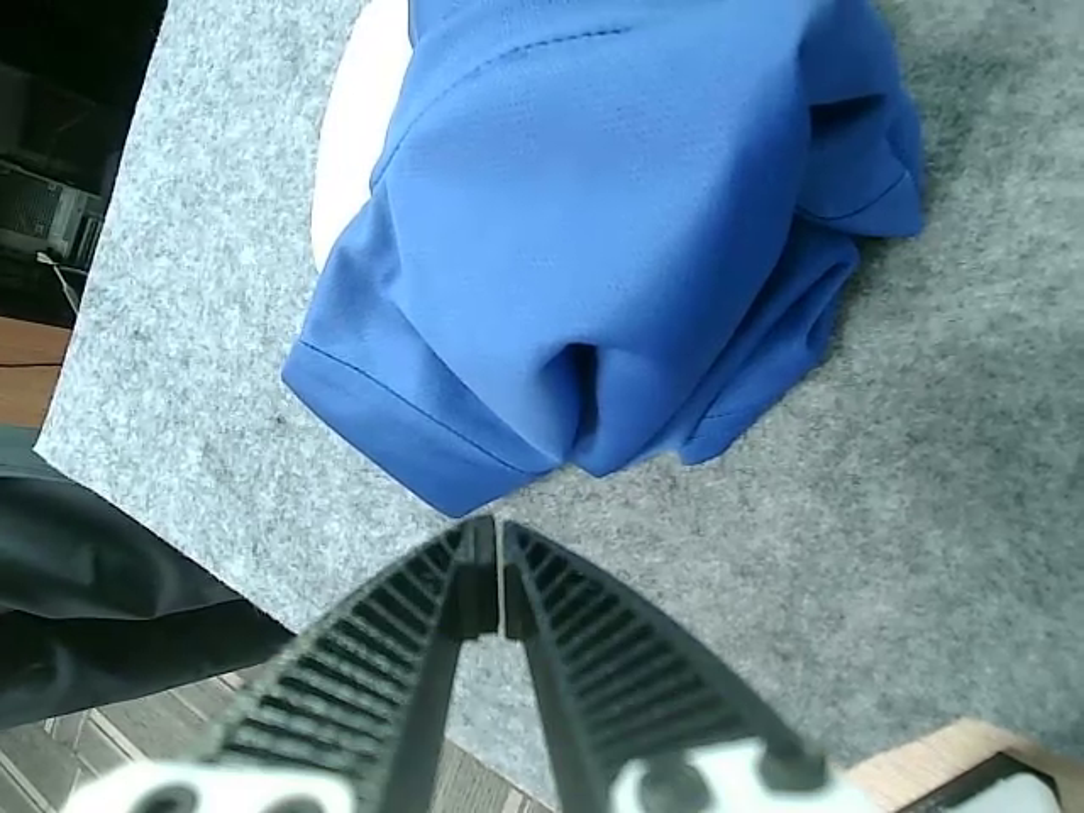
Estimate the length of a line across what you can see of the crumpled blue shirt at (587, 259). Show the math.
Actual span ≈ 14.8 cm
Endpoints: (329, 259), (859, 259)
Apparent span = 859 - 329 = 530 px
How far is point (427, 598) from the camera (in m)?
0.110
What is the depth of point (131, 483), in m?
0.369
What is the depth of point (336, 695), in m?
0.090
